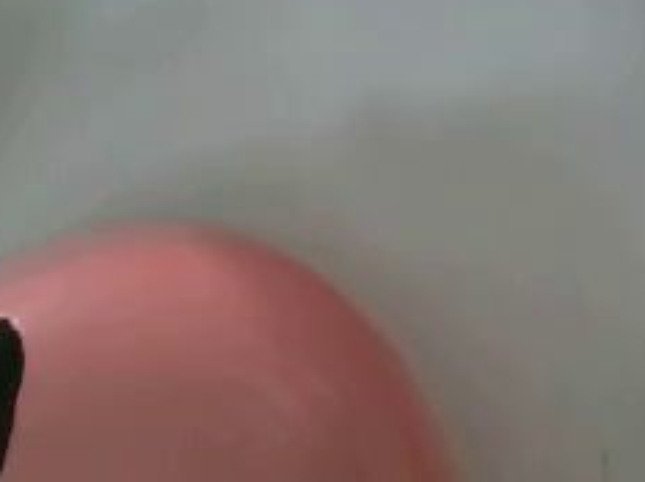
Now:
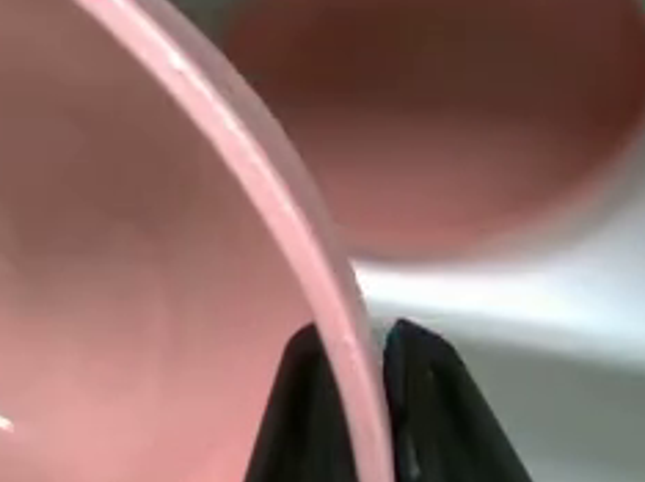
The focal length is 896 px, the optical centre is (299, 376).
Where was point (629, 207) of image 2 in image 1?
out of view
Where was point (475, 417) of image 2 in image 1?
on the gripper
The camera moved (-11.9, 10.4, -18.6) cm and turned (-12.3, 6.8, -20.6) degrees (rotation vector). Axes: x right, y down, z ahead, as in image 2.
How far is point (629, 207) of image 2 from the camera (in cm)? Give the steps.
Match in image 1: out of view, so can't triangulate
Estimated depth ≈ 30.7 cm
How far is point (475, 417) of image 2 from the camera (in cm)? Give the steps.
Match in image 1: it moves with the camera, so can't triangulate
Estimated depth ≈ 9.9 cm
